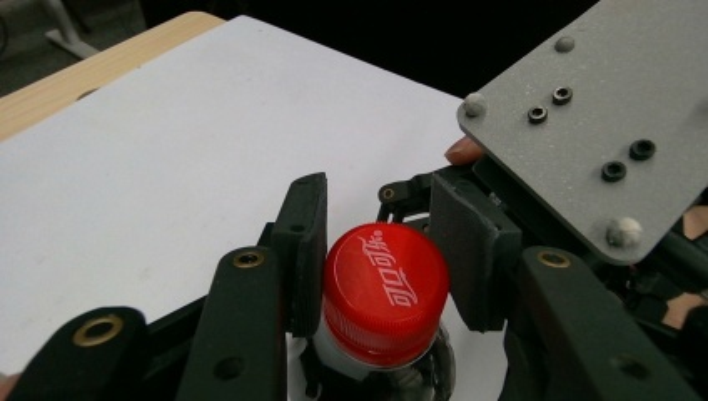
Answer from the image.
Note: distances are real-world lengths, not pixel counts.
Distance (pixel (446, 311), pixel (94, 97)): 17.1 inches
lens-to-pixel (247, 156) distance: 14.8 inches
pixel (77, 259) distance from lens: 11.3 inches
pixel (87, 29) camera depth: 60.0 inches
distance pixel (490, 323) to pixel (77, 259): 12.7 inches
